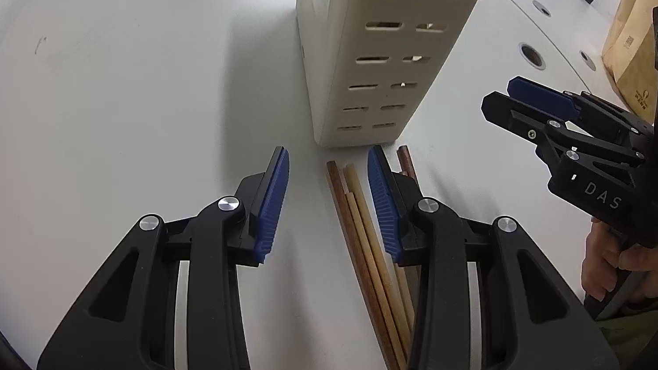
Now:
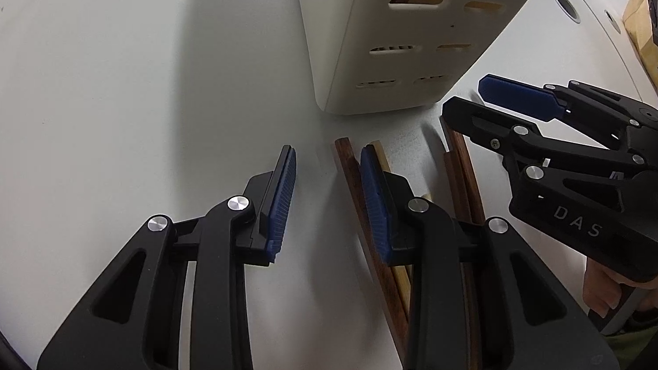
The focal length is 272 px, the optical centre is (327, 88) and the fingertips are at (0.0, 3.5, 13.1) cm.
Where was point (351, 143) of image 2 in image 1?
[337, 166]
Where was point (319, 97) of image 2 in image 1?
[317, 132]
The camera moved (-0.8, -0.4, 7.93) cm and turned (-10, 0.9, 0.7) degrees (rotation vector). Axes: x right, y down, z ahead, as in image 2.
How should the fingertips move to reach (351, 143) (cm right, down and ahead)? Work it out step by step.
Match in image 1: (337, 166)
Lens distortion: small
Without the rotation = (337, 166) rotated by (10, -0.9, -0.7) degrees = (333, 116)
Shift in y = 116 - 143 = -27 px
Pixels from centre = 116 - 88 = 28 px
Depth = (focal length * move down - pixels from centre * move ahead) / shift = (272 * (-0.4) - 28 * 7.93) / (-27) = (-108.8 - 222.04) / (-27) = -330.84 / (-27) = 12.3 cm
Right of the camera = (x - centre x) * depth / focal length = (351 - 327) * 12.3 / 272 = 1.1 cm
Down from the camera = (y - centre y) * depth / focal length = (143 - 88) * 12.3 / 272 = 2.5 cm
From the fingertips = (right, down, depth) - fingertips = (1.1, 2.5, 12.3) - (0.0, 3.5, 13.1) = (1.1, -1.0, -0.8) cm
If I closed now, would that point be between the fingertips? maybe
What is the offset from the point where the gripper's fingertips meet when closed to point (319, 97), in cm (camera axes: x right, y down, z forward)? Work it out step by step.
Match in image 1: (317, 132)
Lens distortion: too large to triangulate
Depth: about 12.8 cm
Right of the camera = (x - centre x) * depth / focal length = (319 - 327) * 12.8 / 272 = -0.4 cm
Down from the camera = (y - centre y) * depth / focal length = (97 - 88) * 12.8 / 272 = 0.4 cm
From the fingertips = (right, down, depth) - fingertips = (-0.4, 0.4, 12.8) - (0.0, 3.5, 13.1) = (-0.4, -3.1, -0.3) cm
If I closed now, would that point be between the fingertips? no
